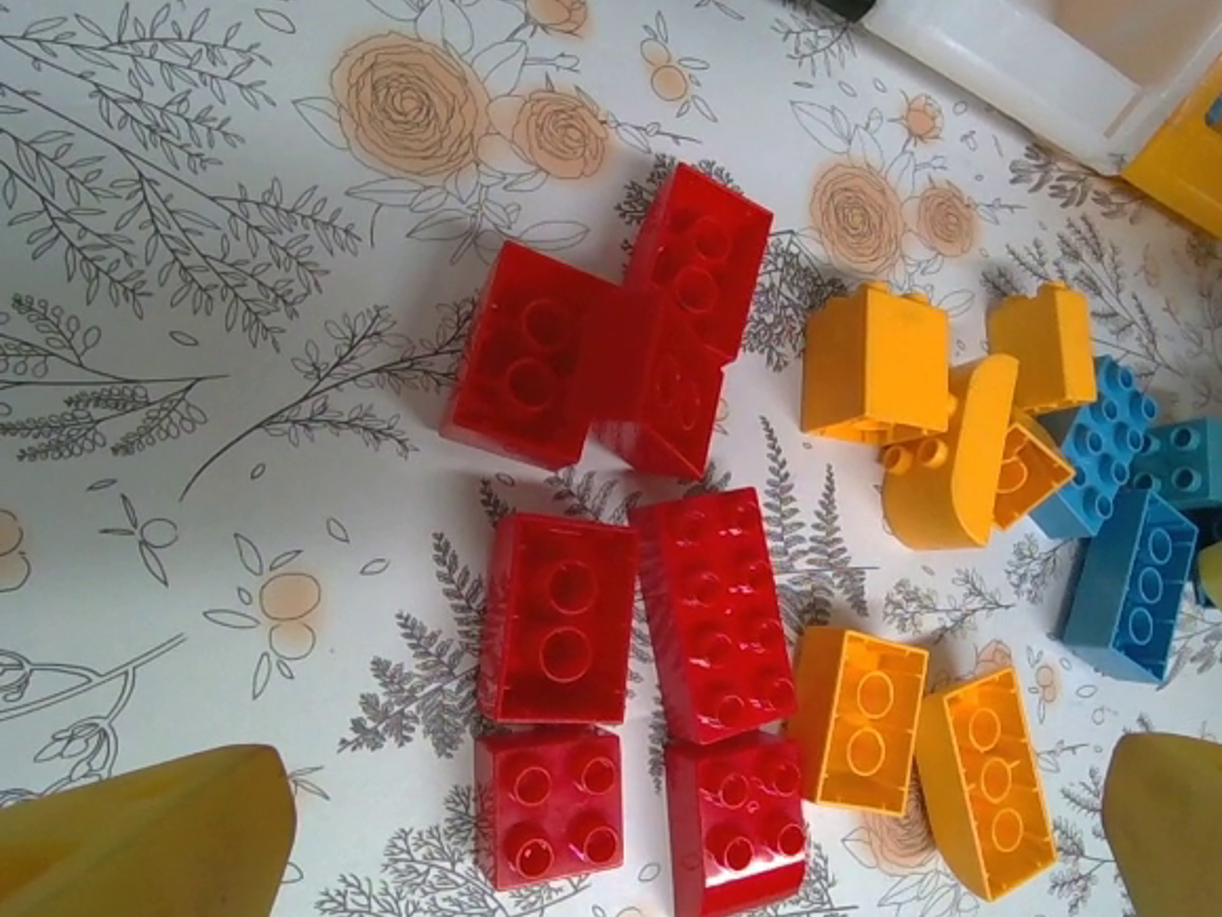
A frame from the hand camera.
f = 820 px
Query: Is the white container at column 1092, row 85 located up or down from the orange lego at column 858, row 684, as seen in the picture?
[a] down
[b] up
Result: [b] up
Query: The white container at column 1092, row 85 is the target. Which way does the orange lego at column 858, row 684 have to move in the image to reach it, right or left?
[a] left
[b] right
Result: [b] right
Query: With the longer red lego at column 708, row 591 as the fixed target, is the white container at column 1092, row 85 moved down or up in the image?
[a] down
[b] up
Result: [a] down
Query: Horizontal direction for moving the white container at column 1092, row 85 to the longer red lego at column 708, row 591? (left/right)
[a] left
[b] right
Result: [a] left
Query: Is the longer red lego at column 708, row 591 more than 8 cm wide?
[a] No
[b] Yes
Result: [a] No
